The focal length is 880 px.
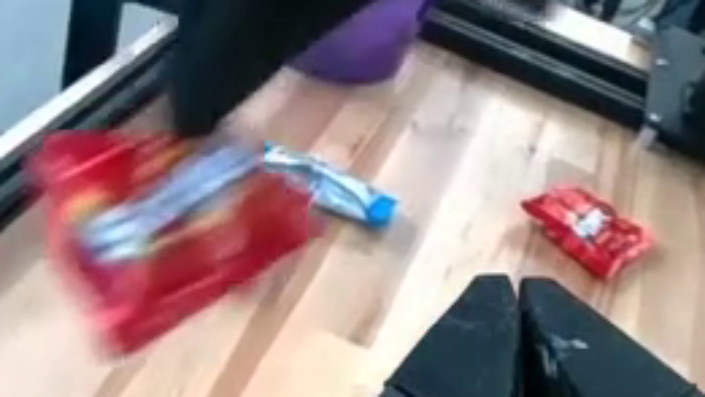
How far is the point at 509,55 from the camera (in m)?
0.69

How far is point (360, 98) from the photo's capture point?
613 millimetres

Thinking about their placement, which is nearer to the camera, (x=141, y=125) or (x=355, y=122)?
(x=141, y=125)

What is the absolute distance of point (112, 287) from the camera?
0.26 meters

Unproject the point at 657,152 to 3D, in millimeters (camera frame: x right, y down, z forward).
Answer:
(240, -36, 667)

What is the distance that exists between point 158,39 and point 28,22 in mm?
1715

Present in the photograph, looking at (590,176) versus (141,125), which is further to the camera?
(590,176)

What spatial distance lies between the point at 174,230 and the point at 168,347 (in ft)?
0.51

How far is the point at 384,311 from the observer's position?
460 millimetres

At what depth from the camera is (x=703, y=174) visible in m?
0.66

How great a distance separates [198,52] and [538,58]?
0.49m

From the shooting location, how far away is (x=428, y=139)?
596 mm

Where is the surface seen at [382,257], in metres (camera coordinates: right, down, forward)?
(0.018, 0.033, 0.491)

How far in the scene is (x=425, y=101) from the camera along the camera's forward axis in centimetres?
63.3

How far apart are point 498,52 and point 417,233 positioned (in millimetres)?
240

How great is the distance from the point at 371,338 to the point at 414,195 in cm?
12.6

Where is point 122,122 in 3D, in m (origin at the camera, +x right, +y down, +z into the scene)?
(-0.131, -0.044, 0.522)

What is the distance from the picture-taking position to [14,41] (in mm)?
2057

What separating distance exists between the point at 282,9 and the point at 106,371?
0.21 metres

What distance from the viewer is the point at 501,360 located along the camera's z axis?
0.08 meters
